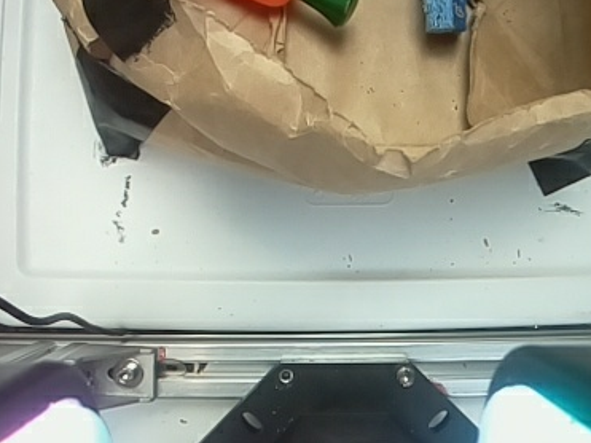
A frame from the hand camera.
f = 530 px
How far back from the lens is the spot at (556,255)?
0.282 m
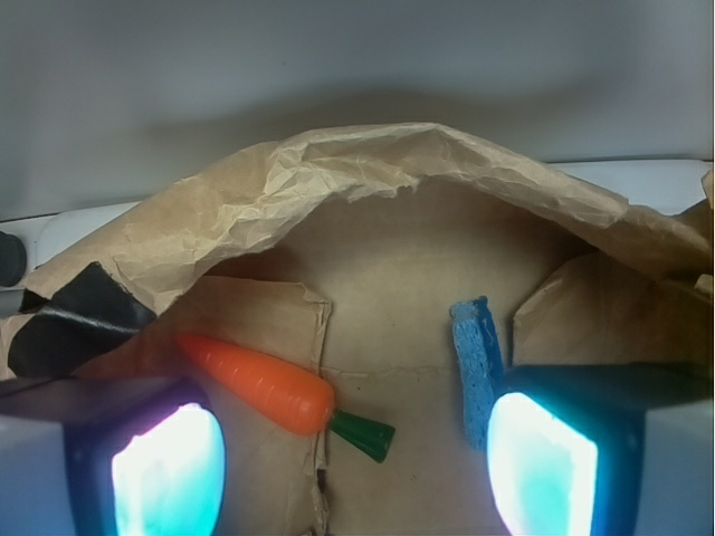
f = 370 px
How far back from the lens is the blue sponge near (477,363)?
0.176 m
